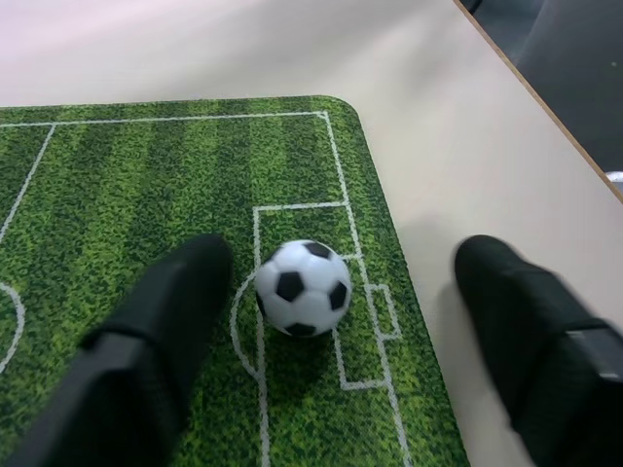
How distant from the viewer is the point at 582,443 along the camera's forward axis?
0.204ft

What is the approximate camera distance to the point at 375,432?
85 mm

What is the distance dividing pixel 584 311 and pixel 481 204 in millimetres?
68

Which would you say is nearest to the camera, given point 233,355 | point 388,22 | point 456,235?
point 233,355

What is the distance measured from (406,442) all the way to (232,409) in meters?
0.040

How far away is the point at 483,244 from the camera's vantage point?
0.097 metres

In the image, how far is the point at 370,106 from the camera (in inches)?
6.47

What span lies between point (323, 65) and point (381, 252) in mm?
113

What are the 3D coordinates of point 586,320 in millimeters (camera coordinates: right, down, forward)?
(47, 15, 65)

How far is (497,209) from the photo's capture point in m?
0.128

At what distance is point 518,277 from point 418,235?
0.148 ft

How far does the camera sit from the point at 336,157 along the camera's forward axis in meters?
0.143

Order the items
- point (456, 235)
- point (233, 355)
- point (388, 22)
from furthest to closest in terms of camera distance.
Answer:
point (388, 22), point (456, 235), point (233, 355)

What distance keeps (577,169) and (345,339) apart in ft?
0.369

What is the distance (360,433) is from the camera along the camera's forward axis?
8.5 centimetres

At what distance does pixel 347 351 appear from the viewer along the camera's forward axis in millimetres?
97

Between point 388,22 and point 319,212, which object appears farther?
point 388,22

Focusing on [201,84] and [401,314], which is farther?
[201,84]

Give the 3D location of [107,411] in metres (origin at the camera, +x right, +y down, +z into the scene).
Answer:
(-0.033, 0.029, 0.061)

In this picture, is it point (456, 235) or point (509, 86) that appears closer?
point (456, 235)

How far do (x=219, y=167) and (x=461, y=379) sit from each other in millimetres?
103

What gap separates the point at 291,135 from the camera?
0.151 metres

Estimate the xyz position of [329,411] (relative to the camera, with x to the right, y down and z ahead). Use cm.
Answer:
(0.4, 4.1, 8.8)
